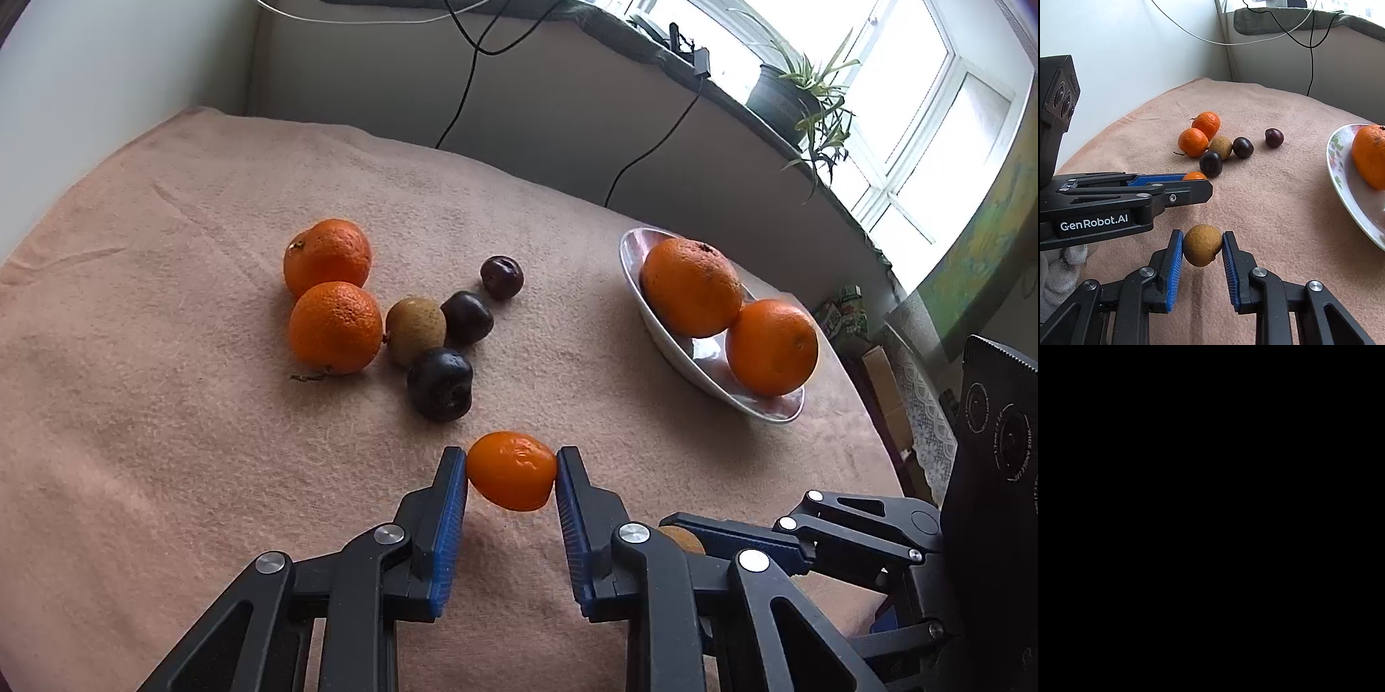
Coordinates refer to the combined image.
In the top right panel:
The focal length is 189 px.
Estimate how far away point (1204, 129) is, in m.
0.234
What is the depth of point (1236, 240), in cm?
14.6
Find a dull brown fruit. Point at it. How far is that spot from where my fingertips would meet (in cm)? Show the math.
Where the fingertips would meet: pixel (1202, 240), depth ≈ 12.9 cm
Dull brown fruit: pixel (1202, 244), depth ≈ 10.4 cm
Forward = object depth - fingertip depth = 10.4 - 12.9 = -2.5 cm
Right of the fingertips ≈ 0.0 cm
Down from the fingertips ≈ -0.4 cm
Total distance = sqrt(forward^2 + right^2 + down^2) = sqrt((-2.5)^2 + 0.0^2 + (-0.4)^2) = 2.5 cm
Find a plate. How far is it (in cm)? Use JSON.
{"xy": [1340, 178], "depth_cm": 13.4}
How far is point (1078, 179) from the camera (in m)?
0.122
